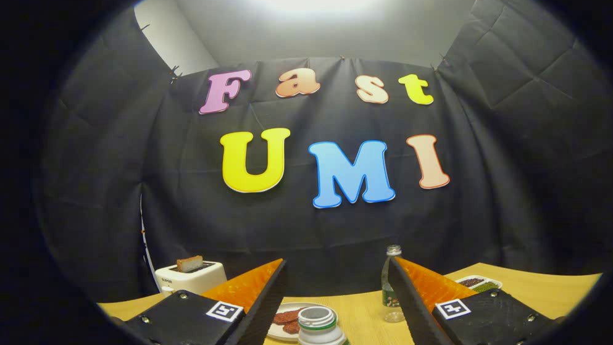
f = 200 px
Say which is more distant from the camera: the wooden table located at (372, 328) or pixel (336, 106). If it isn't there, say "None".
Answer:
pixel (336, 106)
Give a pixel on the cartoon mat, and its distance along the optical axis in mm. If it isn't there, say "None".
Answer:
None
is pixel (336, 71) nearer to camera compared to the white toaster located at (190, 275)
(Y/N)
If it isn't there, say "None".
Answer:
N
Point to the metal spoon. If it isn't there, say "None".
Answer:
None
